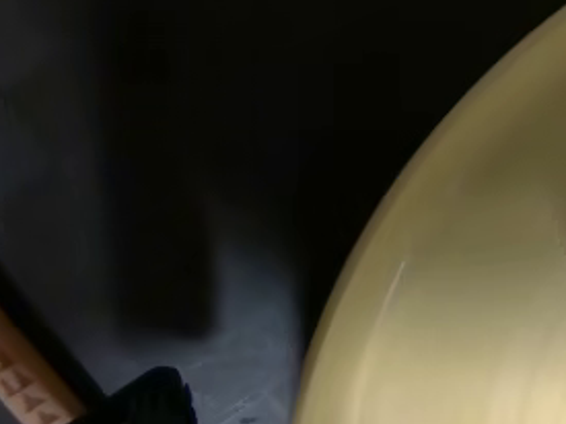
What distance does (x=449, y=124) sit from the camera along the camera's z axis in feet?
0.333

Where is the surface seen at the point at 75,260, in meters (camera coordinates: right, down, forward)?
(-0.032, 0.007, 0.112)

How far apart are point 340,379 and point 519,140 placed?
0.157ft

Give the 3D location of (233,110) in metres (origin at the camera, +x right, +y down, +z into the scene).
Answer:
(-0.007, -0.016, 0.104)

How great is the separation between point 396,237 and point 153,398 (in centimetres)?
4.2

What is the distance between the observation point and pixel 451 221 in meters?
0.103

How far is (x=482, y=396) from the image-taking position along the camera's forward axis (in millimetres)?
109

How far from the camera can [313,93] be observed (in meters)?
0.103

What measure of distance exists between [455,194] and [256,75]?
0.036 metres

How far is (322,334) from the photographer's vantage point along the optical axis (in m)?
0.110

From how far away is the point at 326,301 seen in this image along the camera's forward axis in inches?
4.42

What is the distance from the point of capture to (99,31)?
10.2 centimetres

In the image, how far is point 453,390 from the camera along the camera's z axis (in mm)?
109

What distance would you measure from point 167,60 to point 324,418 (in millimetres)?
61

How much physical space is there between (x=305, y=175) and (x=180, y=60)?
1.01 inches

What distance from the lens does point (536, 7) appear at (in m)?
0.098

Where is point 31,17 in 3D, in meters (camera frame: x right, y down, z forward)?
(-0.036, -0.028, 0.103)
